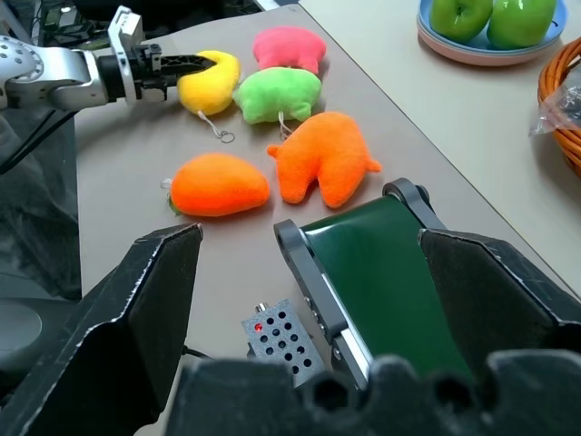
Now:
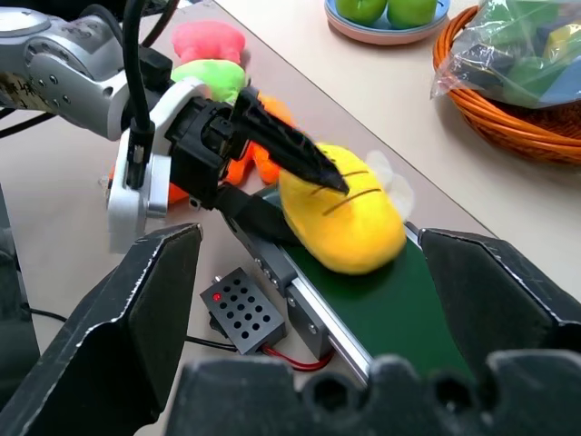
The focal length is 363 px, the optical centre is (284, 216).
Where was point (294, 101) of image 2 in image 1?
[369, 119]
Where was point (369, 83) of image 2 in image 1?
[456, 107]
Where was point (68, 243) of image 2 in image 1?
[124, 241]
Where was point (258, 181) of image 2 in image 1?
[319, 204]
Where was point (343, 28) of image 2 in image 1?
[435, 44]
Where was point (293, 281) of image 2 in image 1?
[342, 331]
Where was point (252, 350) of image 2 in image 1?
hidden
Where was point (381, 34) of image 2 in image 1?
[478, 54]
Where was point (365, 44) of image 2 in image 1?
[456, 63]
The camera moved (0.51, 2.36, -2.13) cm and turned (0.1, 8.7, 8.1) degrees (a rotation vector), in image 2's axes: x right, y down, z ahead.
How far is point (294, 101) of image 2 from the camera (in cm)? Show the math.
Match in image 1: (369, 119)
Lens distortion: small
With the camera's turn undone = (369, 119) rotated by (-0.1, -8.7, -8.1) degrees = (299, 115)
Parallax in y = 115 - 101 = 14 px
Pixels from centre = 115 - 216 = -101 px
Depth = (focal length * move down - pixels from centre * move ahead) / parallax = (363 * 2.36 - (-101) * (-2.13)) / 14 = (856.68 - 215.13) / 14 = 641.55 / 14 = 45.8 cm
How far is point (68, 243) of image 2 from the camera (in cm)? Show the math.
Match in image 1: (124, 241)
Lens distortion: small
With the camera's turn undone = (124, 241) rotated by (-0.1, -8.7, -8.1) degrees = (59, 272)
Parallax in y = 272 - 243 = 29 px
Pixels from centre = 272 - 216 = 56 px
Depth = (focal length * move down - pixels from centre * move ahead) / parallax = (363 * 2.36 - 56 * (-2.13)) / 29 = (856.68 - (-119.28)) / 29 = 975.96 / 29 = 33.7 cm
